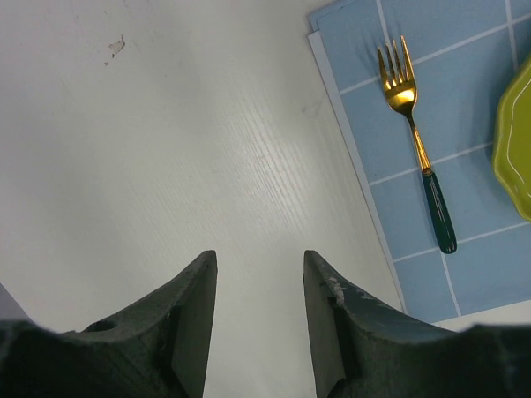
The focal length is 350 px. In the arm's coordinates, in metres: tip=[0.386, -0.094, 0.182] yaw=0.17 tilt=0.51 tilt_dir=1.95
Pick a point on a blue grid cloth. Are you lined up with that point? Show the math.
Blue grid cloth: pixel (468, 46)
Spot straight below the gripper: (282, 163)
Gap right in the picture ≈ 0.138 m
Gap up in the picture ≈ 0.093 m
Picture right, in the arm's axes = (cos(yaw), sin(yaw)) = (cos(0.17), sin(0.17)) = (0.986, 0.169)
Picture up, in the arm's axes = (-sin(yaw), cos(yaw)) = (-0.169, 0.986)
Move = gap right * picture right + gap up * picture up = 0.138 * (0.986, 0.169) + 0.093 * (-0.169, 0.986) = (0.120, 0.115) m
Target = tip + move = (0.386, -0.094) + (0.120, 0.115) = (0.506, 0.021) m
Length of the move = sqrt(0.120^2 + 0.115^2) = 0.166 m
Lined up (within 0.02 m)? 0.166 >= 0.02, so no
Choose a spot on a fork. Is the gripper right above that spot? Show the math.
Fork: pixel (398, 83)
Spot straight below the gripper: (282, 163)
Gap right in the picture ≈ 0.089 m
Gap up in the picture ≈ 0.067 m
Picture right, in the arm's axes = (cos(yaw), sin(yaw)) = (cos(0.17), sin(0.17)) = (0.986, 0.169)
Picture up, in the arm's axes = (-sin(yaw), cos(yaw)) = (-0.169, 0.986)
Move = gap right * picture right + gap up * picture up = 0.089 * (0.986, 0.169) + 0.067 * (-0.169, 0.986) = (0.076, 0.081) m
Target = tip + move = (0.386, -0.094) + (0.076, 0.081) = (0.462, -0.013) m
Length of the move = sqrt(0.076^2 + 0.081^2) = 0.111 m
Lined up (within 0.02 m)? 0.111 >= 0.02, so no
